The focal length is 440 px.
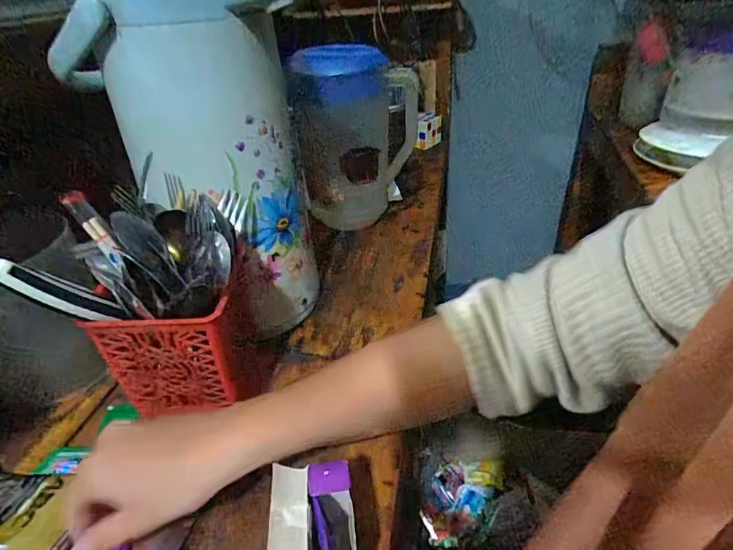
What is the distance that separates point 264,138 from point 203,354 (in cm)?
18.4

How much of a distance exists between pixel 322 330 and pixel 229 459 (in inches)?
8.66

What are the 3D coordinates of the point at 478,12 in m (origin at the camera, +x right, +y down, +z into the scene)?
(0.224, -0.526, 0.881)

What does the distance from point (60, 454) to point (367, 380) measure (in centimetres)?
27.5

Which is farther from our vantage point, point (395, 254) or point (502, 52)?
point (502, 52)

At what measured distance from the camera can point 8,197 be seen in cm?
43.7

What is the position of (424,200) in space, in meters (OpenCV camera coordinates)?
(0.093, -0.120, 0.711)

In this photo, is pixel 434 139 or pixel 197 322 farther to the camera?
pixel 434 139

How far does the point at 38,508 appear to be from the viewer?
0.302m

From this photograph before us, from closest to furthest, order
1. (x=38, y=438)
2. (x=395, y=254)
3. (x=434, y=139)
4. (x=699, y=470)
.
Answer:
(x=699, y=470) → (x=38, y=438) → (x=395, y=254) → (x=434, y=139)

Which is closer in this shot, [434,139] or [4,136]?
[4,136]

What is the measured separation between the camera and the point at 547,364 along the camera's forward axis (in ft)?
0.960

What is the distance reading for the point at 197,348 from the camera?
317 mm

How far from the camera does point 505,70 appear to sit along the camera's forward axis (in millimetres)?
994

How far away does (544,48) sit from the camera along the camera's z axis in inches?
37.56

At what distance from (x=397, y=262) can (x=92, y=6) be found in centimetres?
39.9

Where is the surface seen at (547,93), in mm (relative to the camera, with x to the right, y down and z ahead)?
(421, -424, 1023)

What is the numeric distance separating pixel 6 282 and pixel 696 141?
81.0cm

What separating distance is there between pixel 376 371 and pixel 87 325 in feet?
0.652

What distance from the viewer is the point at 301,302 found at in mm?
481

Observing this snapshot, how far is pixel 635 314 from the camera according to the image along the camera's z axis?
0.819ft

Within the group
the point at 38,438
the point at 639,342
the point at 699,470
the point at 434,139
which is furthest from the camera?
the point at 434,139

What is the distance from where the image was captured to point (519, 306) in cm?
30.5
